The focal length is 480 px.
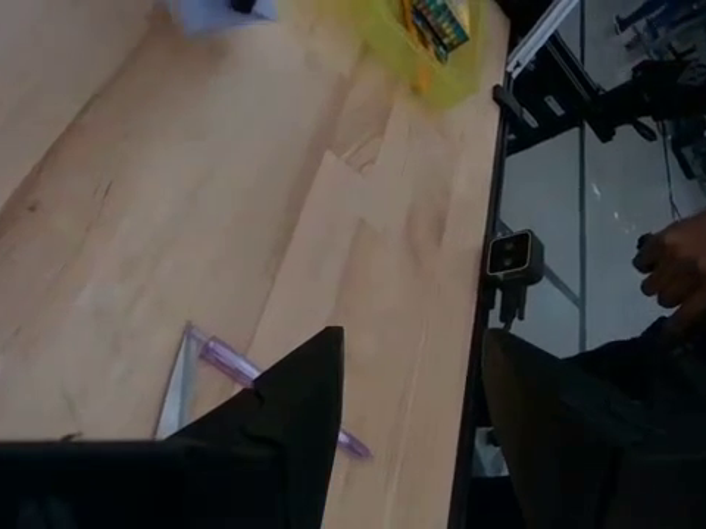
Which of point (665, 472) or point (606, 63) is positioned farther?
point (606, 63)

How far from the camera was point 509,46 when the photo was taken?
0.673 meters

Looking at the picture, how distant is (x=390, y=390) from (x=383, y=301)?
0.067 meters

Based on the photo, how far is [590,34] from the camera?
3.779 meters

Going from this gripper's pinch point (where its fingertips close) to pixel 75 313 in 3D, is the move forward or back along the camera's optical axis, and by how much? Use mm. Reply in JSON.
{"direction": "forward", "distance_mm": 126}

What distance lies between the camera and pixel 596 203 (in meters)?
3.181

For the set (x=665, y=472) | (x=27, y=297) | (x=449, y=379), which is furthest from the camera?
(x=449, y=379)

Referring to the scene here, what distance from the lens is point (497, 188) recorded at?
0.534 metres

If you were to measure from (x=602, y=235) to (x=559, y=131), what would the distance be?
2.630 meters

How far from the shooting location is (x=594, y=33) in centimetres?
385.3

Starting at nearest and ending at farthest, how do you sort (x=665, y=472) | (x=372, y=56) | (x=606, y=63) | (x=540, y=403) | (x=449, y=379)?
(x=665, y=472), (x=540, y=403), (x=449, y=379), (x=372, y=56), (x=606, y=63)

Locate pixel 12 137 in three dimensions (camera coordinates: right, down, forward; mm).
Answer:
(-165, -62, 237)

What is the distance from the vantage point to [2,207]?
22.7 cm

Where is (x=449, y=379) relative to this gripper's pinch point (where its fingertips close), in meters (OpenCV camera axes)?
(0.066, 0.077, 0.288)

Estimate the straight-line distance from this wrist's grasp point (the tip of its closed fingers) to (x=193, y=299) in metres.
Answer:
0.196

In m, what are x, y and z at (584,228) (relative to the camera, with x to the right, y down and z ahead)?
(1.470, -0.228, 2.947)

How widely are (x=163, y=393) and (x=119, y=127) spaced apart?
14.9 cm

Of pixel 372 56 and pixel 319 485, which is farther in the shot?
pixel 372 56

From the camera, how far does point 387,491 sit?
325 millimetres

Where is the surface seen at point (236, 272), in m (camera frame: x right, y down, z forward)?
(-0.071, 0.005, 0.295)

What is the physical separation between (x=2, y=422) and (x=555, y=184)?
3.023 meters

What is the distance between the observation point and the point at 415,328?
0.386 metres

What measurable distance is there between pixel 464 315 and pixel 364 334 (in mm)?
125

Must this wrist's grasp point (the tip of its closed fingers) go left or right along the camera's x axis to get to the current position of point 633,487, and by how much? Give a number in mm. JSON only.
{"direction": "right", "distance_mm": 17}

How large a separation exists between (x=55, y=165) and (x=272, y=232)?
0.126 meters

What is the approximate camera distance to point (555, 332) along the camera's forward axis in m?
2.365

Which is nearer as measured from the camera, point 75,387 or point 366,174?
point 75,387
